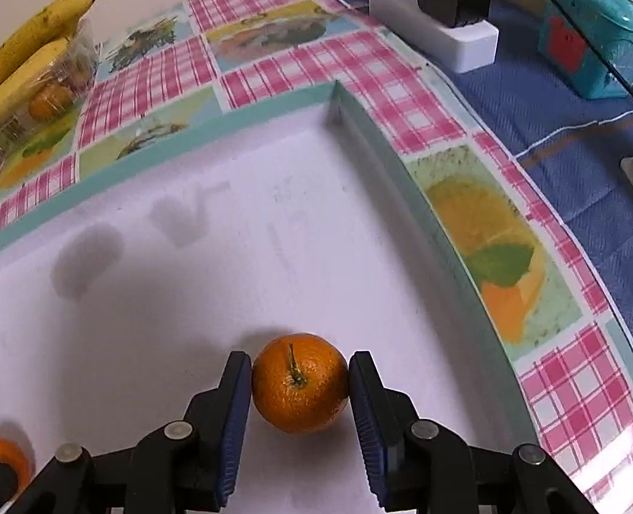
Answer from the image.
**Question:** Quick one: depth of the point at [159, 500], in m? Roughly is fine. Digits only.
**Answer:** 0.05

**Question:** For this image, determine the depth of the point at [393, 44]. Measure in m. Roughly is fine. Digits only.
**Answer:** 0.23

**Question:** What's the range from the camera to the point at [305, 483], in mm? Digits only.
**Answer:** 124

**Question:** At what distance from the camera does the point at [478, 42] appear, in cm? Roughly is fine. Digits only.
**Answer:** 21

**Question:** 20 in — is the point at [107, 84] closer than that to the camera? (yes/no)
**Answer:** yes

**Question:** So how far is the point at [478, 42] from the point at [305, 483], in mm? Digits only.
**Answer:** 285

